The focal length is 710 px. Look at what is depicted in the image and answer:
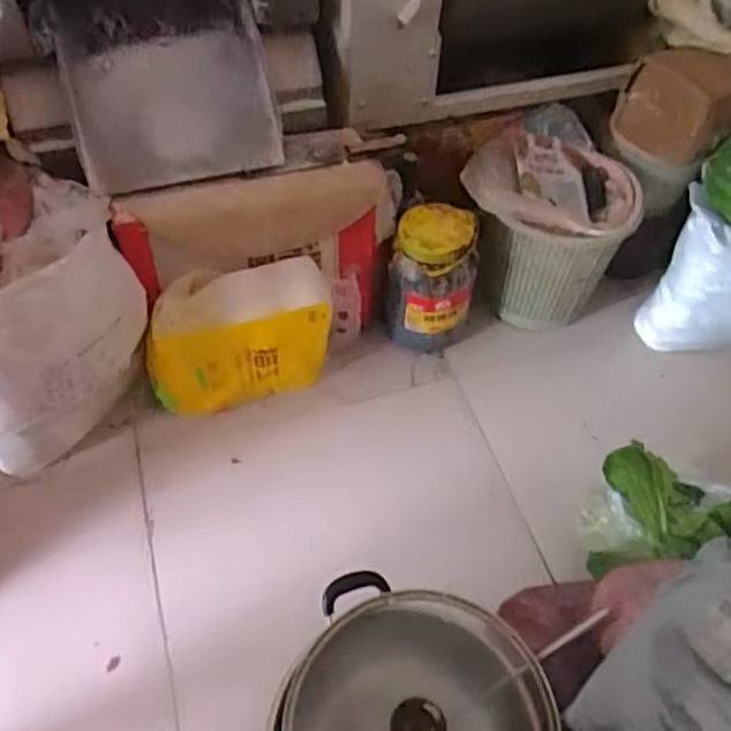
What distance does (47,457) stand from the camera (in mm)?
1270

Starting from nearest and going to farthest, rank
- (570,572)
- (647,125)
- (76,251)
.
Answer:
(76,251)
(570,572)
(647,125)

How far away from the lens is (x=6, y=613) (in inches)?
44.45

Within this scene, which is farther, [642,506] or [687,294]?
[687,294]

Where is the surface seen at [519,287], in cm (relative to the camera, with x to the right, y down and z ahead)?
(30.4, -15.4, 139.9)

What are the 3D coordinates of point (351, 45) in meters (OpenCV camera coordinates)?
(-0.024, -0.536, 1.185)

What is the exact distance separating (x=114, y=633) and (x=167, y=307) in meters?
0.525

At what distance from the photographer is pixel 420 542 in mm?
1166

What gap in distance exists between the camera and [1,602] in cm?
114.1

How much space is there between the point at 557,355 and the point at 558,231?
312mm

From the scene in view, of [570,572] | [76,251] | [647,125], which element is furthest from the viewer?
[647,125]

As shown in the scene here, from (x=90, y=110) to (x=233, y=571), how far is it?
847 millimetres

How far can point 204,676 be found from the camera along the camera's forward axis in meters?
1.090

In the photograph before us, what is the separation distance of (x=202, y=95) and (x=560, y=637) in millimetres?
1041

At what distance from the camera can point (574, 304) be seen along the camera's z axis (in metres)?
1.459

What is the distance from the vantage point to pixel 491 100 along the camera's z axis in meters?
1.311

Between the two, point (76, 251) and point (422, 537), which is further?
point (422, 537)

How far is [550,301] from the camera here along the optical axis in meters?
1.431

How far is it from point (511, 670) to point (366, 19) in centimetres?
99.5

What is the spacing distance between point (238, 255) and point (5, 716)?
2.591 ft

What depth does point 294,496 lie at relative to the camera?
4.040 feet

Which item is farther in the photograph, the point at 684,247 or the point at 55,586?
the point at 684,247

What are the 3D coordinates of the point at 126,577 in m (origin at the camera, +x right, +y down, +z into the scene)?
(-0.393, 0.347, 1.161)
